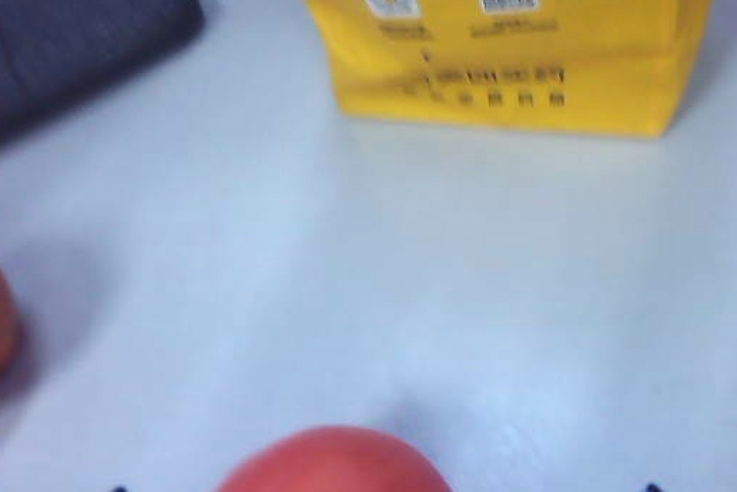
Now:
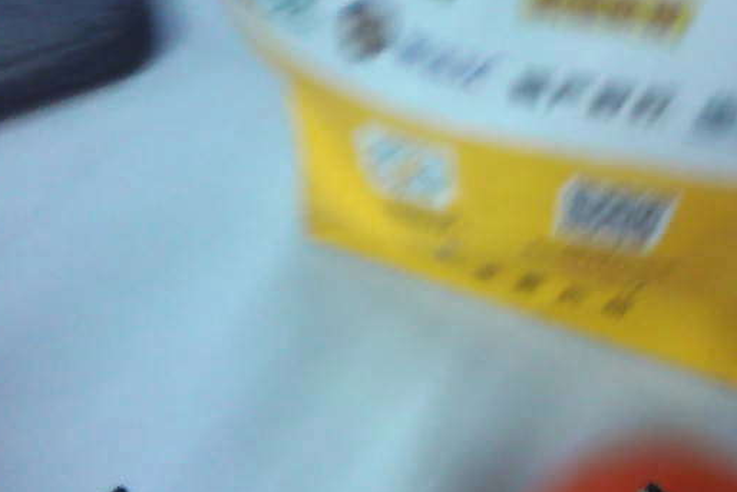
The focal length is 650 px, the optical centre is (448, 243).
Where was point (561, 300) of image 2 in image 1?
[520, 105]
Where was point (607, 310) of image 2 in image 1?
[552, 102]
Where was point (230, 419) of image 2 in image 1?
[311, 228]
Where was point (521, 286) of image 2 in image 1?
[491, 102]
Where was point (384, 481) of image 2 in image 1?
[421, 241]
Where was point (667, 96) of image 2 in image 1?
out of view
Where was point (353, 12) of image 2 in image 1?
out of view
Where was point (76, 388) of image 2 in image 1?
[206, 232]
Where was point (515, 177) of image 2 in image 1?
out of view
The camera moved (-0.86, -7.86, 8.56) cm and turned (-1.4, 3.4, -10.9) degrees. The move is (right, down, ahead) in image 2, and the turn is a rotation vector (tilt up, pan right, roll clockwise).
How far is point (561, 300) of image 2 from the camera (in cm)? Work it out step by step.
Same point in image 1: (520, 105)
Lens distortion: small
Without the rotation = (520, 105) rotated by (1.4, -3.4, 10.9) degrees = (508, 102)
Disparity in y = 102 - 300 = -198 px
Pixels from centre = 102 - 243 = -141 px
Depth = (focal length * move down - pixels from centre * move ahead) / disparity = (650 * (-7.86) - (-141) * 8.56) / (-198) = (-5109 - (-1206.96)) / (-198) = -3902.04 / (-198) = 19.7 cm
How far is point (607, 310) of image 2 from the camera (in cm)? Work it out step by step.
Same point in image 1: (552, 102)
Lens distortion: small
Without the rotation = (552, 102) rotated by (1.4, -3.4, 10.9) degrees = (540, 105)
Disparity in y = 105 - 310 = -205 px
Pixels from centre = 105 - 243 = -138 px
Depth = (focal length * move down - pixels from centre * move ahead) / disparity = (650 * (-7.86) - (-138) * 8.56) / (-205) = (-5109 - (-1181.28)) / (-205) = -3927.72 / (-205) = 19.2 cm
